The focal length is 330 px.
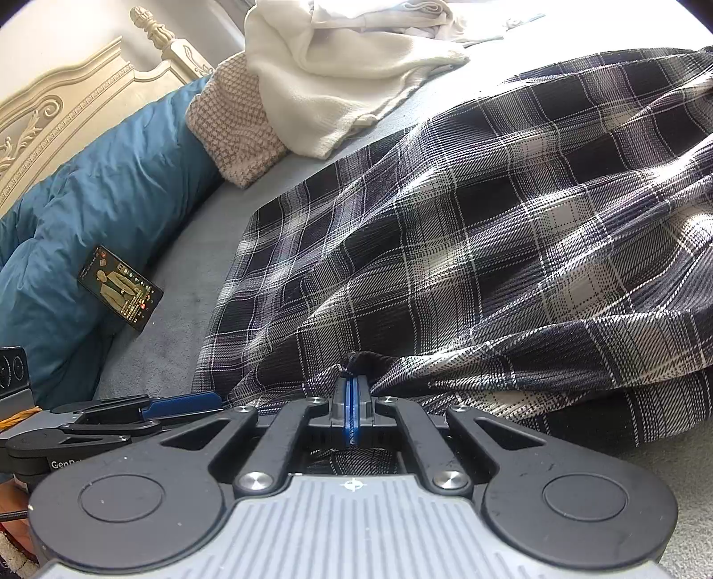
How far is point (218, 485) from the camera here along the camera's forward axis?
51 mm

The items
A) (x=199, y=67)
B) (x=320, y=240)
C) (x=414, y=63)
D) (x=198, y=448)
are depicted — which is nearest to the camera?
(x=198, y=448)

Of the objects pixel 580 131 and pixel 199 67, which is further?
pixel 199 67

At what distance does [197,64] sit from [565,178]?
1.491 m

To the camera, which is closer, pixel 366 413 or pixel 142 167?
pixel 366 413

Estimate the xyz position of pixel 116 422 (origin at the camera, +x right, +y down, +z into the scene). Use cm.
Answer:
(-16.9, 8.3, 17.9)

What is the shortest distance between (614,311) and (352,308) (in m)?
0.121

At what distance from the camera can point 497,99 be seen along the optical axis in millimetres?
149

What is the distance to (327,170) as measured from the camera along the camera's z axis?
25.8 centimetres

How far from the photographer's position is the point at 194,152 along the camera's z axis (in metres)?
0.504

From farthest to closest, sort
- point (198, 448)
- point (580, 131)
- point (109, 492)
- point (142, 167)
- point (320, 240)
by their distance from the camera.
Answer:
point (142, 167), point (320, 240), point (580, 131), point (198, 448), point (109, 492)

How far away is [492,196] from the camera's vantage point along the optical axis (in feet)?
0.486

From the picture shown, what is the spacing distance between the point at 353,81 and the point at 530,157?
351mm

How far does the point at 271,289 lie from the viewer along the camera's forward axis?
0.771ft

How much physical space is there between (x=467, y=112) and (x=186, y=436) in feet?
0.655

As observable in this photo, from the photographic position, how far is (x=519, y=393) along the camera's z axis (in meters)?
0.101

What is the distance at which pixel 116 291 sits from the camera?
42.8 centimetres

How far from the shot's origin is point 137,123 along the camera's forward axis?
537mm

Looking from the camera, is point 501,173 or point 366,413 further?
point 501,173

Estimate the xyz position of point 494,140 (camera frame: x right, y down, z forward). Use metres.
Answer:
(0.073, -0.086, 0.147)

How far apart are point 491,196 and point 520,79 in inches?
3.69

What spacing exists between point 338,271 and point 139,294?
0.416 meters

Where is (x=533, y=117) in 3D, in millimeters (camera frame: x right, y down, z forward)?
(96, -101, 139)
